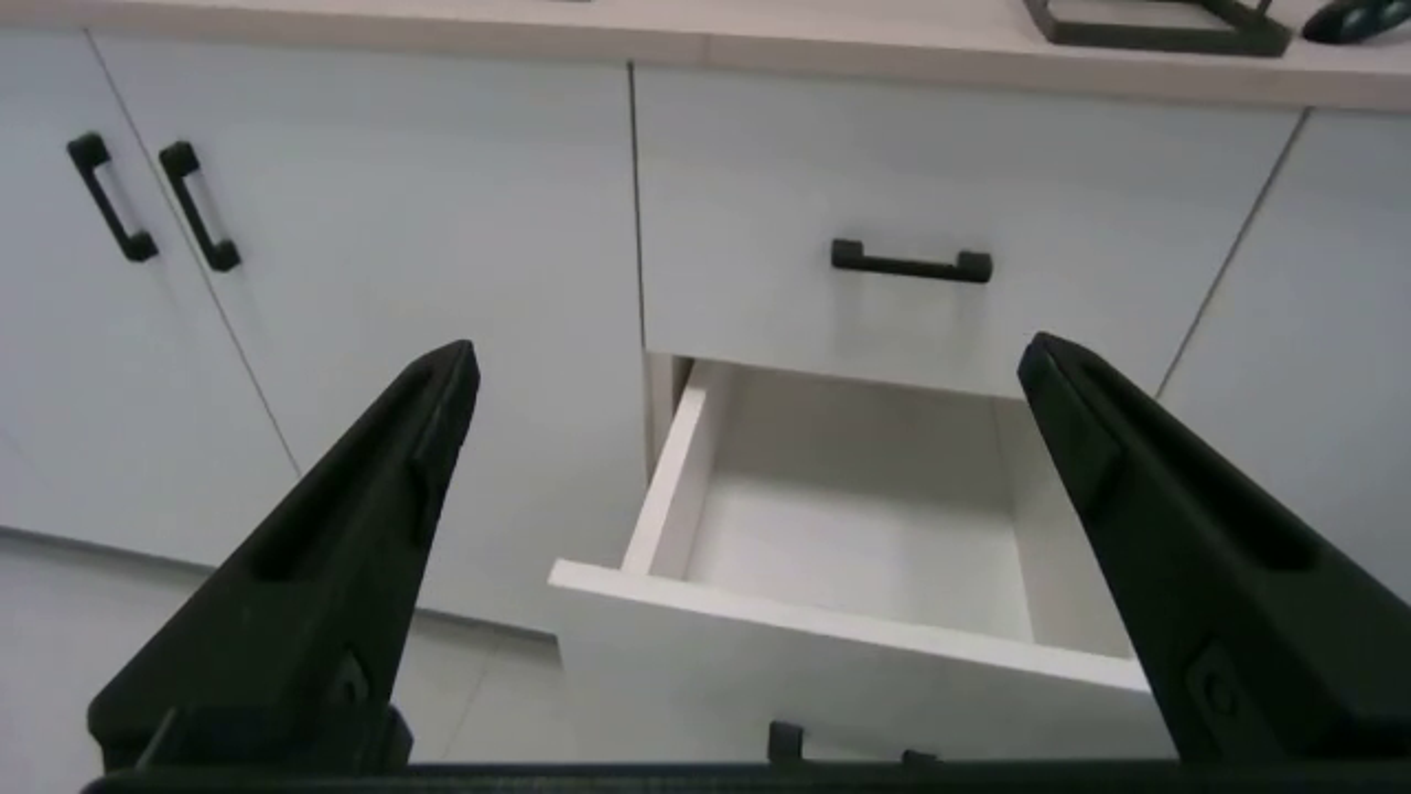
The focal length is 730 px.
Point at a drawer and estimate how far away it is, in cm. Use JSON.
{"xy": [1099, 188], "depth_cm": 42.9}
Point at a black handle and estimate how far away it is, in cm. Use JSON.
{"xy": [179, 155], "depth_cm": 53.6}
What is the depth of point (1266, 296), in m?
0.450
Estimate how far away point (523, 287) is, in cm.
55.7
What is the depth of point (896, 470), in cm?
71.8
